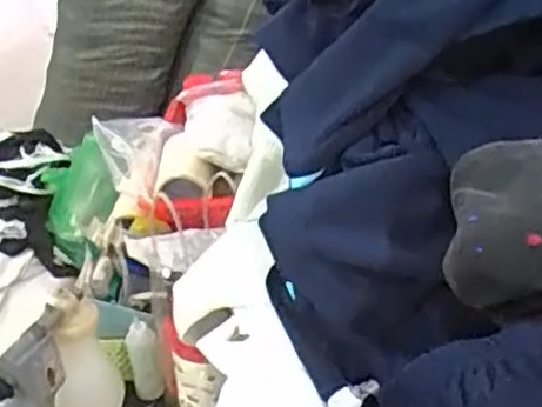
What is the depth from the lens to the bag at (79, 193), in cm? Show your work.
Edge pixels: (91, 134), (79, 268)
Actual size across the view: about 28.0 cm
Size in the image = sqrt((91 - 79)^2 + (268 - 134)^2) = 135 px
Focal length: about 760 px
Distance from the camera = focal length * actual size / size in the image = 760 * 28.0 / 135 = 157.6 cm
